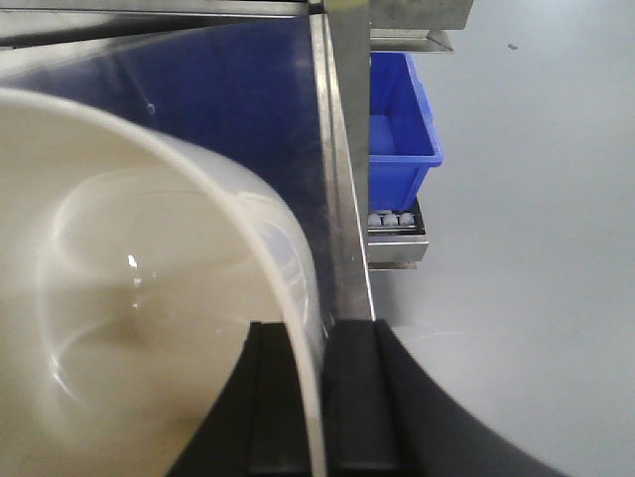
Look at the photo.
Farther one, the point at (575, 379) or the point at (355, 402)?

That's the point at (575, 379).

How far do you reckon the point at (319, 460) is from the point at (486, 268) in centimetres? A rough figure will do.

roughly 121 cm

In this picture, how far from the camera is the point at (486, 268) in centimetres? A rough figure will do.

Roughly 121 cm from the viewpoint.

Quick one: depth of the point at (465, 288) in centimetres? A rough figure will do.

About 118 cm from the camera.

